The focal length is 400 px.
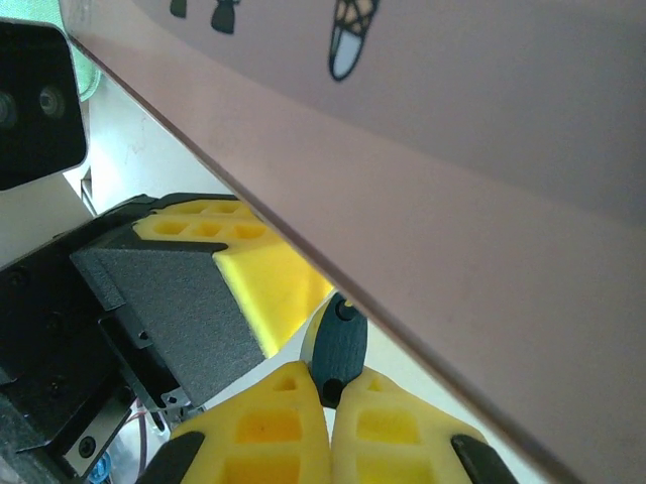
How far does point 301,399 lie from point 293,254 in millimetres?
47

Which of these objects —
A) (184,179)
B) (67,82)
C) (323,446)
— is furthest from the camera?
(184,179)

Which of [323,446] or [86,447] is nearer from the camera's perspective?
[323,446]

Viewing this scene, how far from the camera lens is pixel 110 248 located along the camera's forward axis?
106mm

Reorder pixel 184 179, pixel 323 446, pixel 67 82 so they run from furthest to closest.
pixel 184 179
pixel 67 82
pixel 323 446

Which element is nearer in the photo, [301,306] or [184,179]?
[301,306]

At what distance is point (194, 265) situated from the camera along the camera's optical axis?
4.08 inches

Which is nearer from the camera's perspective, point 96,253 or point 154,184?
point 96,253

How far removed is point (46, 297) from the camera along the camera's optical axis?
0.356 feet

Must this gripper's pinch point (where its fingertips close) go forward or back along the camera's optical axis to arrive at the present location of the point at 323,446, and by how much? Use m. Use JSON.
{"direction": "back", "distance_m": 0.032}

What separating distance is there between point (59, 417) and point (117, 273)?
43mm

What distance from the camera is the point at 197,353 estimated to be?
0.377ft

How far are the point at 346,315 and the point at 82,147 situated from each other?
0.108 metres

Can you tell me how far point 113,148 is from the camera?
0.422m

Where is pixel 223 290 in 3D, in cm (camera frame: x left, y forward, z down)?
(2.6, 10.5, 1.3)

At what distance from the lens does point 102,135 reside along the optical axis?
1.487 ft

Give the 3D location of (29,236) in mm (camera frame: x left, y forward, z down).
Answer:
(90, 121, -2)

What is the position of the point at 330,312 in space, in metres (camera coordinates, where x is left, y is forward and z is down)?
(-0.002, 0.096, 0.017)

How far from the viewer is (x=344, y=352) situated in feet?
0.295

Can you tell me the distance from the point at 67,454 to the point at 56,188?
0.085 m

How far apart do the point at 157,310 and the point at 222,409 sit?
0.051 m

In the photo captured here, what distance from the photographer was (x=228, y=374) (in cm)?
11.7

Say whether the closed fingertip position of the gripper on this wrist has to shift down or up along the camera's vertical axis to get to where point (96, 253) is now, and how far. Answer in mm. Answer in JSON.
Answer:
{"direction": "up", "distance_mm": 30}

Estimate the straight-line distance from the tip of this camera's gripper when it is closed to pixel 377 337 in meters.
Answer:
0.065

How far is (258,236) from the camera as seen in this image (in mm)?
116

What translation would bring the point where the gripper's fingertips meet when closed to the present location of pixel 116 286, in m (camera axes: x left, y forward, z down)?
(0.058, 0.015, -0.021)

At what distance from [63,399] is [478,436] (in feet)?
0.357
